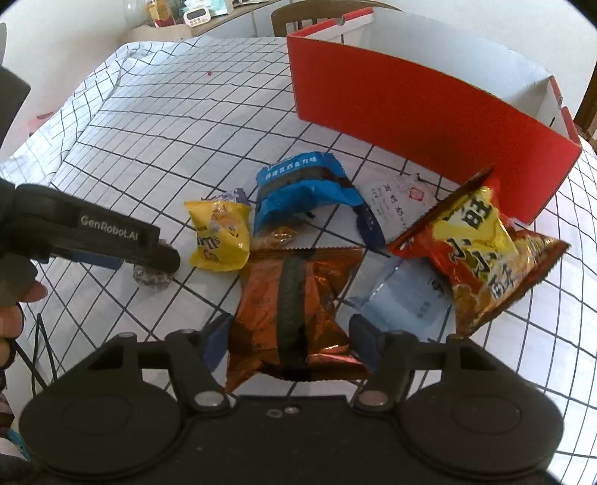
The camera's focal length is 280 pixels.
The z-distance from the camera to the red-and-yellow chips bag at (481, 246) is 0.14m.
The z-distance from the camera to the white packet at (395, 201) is 0.21m.
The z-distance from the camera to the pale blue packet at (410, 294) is 0.17m.
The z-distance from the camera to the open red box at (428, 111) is 0.19m.
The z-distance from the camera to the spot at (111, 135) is 0.36m.
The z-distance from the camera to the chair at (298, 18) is 0.67m.
